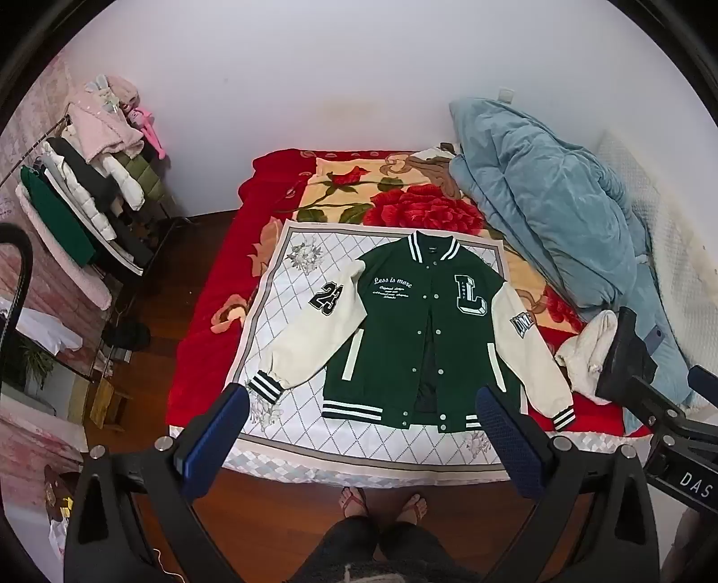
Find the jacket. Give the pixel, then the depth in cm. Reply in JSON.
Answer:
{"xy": [422, 341], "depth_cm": 76.1}

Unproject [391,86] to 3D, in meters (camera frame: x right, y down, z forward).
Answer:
(0.149, -1.045, 1.016)

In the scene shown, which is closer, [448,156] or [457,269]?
[457,269]

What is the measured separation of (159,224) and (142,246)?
2.459 feet

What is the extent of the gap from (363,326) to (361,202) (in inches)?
22.88

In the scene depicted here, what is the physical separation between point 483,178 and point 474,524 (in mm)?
1474

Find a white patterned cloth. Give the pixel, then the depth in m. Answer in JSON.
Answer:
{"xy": [287, 314], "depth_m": 0.836}

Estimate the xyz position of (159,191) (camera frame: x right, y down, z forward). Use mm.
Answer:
(-1217, -672, 1225)

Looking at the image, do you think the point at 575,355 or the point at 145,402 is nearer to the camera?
the point at 575,355

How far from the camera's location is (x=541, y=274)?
0.859m

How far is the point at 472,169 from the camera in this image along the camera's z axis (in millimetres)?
998

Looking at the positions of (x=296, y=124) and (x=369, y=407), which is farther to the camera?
(x=296, y=124)

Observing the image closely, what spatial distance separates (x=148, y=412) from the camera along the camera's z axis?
1.116 meters

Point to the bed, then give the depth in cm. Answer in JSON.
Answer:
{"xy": [211, 341], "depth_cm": 78.3}

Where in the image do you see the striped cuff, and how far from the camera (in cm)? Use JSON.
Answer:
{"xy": [265, 386], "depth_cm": 70.6}

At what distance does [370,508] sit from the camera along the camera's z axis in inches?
35.11

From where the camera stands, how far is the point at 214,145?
4.279ft

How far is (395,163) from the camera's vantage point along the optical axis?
1242 millimetres

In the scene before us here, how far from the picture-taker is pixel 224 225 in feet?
5.895

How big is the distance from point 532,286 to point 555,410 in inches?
17.73

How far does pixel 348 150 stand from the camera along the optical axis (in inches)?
53.22
